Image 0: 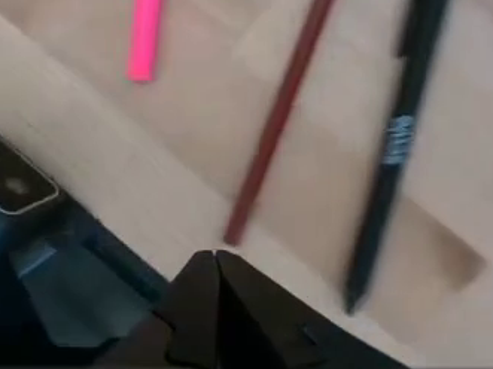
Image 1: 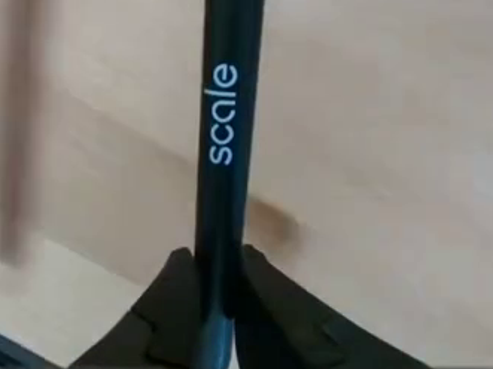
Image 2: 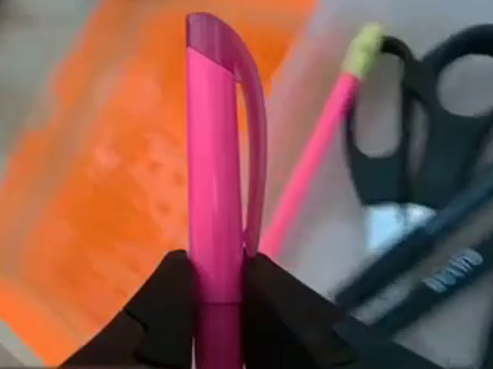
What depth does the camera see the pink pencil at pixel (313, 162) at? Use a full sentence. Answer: Seen from the camera, the pink pencil at pixel (313, 162) lies at a depth of 8.8 inches.
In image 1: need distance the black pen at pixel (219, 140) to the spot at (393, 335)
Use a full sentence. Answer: The segment joining the black pen at pixel (219, 140) and the spot at (393, 335) has a length of 4.2 inches.
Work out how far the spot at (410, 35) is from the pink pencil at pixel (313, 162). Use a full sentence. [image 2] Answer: The spot at (410, 35) and the pink pencil at pixel (313, 162) are 2.7 inches apart.
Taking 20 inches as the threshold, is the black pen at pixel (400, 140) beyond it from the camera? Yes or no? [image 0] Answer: no
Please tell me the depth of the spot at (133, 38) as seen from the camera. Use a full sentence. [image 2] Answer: The camera depth at the spot at (133, 38) is 12.7 inches.
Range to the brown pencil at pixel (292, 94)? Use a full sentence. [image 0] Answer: By my estimate, the brown pencil at pixel (292, 94) is 7.5 inches from the camera.
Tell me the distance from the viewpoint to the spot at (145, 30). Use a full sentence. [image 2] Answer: The depth of the spot at (145, 30) is 12.6 inches.
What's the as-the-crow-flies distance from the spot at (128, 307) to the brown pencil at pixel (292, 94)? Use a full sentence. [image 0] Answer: In the real scene, the spot at (128, 307) and the brown pencil at pixel (292, 94) are separated by 4.4 inches, point to point.
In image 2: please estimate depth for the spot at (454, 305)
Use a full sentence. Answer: In camera coordinates, the spot at (454, 305) has a depth of 7.0 inches.
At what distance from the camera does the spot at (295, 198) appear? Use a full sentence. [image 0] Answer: The distance between the lens and the spot at (295, 198) is 7.8 inches.
